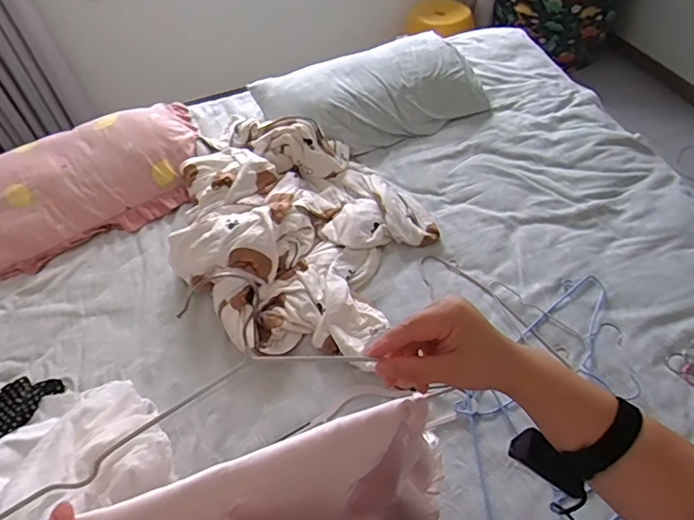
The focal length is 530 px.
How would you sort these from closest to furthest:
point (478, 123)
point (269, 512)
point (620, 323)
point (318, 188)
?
point (269, 512) < point (620, 323) < point (318, 188) < point (478, 123)

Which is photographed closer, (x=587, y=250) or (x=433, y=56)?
(x=587, y=250)

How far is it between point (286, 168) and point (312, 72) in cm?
36.1

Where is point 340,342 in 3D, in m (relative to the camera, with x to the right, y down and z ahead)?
(-0.012, 0.169, 1.079)

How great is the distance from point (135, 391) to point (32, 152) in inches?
31.85

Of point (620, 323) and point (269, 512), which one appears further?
point (620, 323)

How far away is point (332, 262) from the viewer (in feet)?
4.03

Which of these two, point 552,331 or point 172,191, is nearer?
point 552,331

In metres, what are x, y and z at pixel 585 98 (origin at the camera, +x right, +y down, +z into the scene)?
(0.769, -0.518, 1.662)

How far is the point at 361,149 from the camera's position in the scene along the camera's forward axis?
1.54 m

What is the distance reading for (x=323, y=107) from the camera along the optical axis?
5.175 ft

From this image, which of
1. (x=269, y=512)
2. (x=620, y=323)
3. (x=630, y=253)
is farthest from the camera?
(x=630, y=253)

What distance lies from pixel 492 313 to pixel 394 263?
26.1 cm

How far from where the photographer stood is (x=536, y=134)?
1513mm

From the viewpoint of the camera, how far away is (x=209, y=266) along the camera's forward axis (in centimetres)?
118.4

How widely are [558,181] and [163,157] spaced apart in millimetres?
1091

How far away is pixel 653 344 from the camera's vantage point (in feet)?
3.44

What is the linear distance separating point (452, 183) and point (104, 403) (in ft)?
3.24

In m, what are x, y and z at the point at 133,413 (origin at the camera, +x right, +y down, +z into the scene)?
(-0.404, 0.291, 1.010)

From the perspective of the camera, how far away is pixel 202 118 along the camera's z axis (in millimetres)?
1741

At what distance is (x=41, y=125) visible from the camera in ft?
7.80

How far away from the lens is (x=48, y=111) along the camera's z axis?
7.701 ft

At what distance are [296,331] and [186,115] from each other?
3.113 ft
